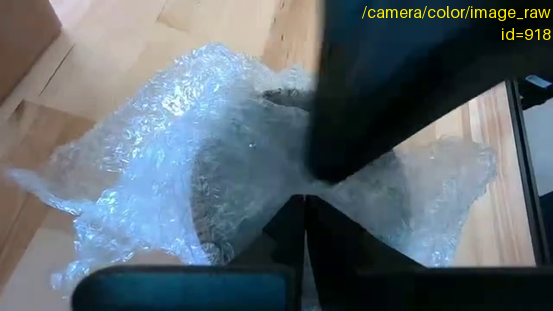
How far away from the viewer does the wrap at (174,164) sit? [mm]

128 mm

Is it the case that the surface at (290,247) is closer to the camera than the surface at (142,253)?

Yes

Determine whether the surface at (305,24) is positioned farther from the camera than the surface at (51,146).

Yes

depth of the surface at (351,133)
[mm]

82 mm

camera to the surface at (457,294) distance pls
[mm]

36 mm

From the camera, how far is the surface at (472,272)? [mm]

35 mm

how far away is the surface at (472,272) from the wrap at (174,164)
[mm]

119 mm

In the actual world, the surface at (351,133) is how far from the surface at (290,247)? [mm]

38 mm

